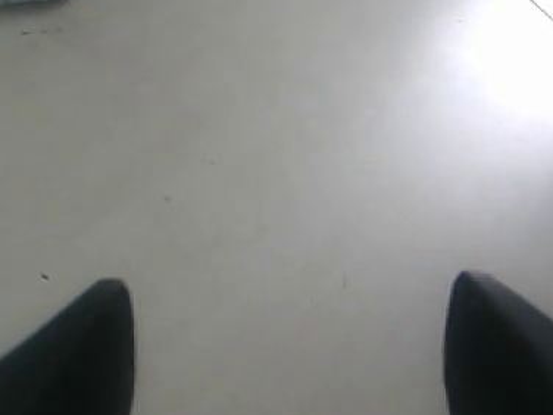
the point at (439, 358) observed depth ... 39.6 cm
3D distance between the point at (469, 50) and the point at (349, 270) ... 28.2 cm
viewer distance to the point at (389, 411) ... 36.3 cm
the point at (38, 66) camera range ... 38.1 cm
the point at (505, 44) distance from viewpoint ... 62.9 cm
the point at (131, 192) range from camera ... 36.4 cm
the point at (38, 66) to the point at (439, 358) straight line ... 26.3 cm
